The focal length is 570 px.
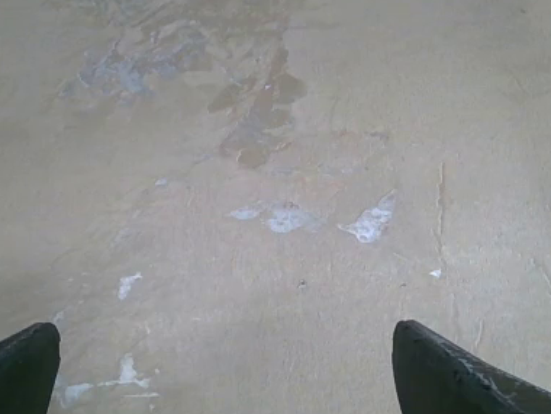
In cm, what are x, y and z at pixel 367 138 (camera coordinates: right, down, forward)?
(4.3, -3.1, 26.7)

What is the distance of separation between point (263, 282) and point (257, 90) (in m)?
0.102

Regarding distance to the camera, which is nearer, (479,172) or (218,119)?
(479,172)

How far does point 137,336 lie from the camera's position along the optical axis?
0.737 ft

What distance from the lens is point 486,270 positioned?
0.232 meters

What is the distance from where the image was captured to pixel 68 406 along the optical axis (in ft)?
0.695

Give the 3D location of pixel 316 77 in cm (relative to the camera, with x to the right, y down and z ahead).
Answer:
(2.0, -6.4, 28.7)

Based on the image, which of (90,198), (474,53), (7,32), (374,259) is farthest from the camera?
(7,32)

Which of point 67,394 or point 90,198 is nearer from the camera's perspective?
point 67,394

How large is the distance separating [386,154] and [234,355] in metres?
0.114

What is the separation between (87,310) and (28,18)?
0.185 meters

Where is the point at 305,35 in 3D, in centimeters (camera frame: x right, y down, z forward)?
(1.5, -8.9, 30.1)

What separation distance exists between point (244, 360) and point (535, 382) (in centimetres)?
11.0

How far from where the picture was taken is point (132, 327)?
0.227 meters

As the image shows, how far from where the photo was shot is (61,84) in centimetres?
29.3

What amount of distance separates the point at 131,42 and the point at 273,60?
7.8cm

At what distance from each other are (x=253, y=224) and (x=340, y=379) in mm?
76

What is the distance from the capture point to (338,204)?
25.1cm

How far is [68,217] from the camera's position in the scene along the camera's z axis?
0.833ft

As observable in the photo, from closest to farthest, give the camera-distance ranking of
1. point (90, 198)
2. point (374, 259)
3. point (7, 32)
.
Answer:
1. point (374, 259)
2. point (90, 198)
3. point (7, 32)

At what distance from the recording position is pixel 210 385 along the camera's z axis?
21.4cm

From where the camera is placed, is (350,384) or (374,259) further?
(374,259)

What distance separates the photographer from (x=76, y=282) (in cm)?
23.8
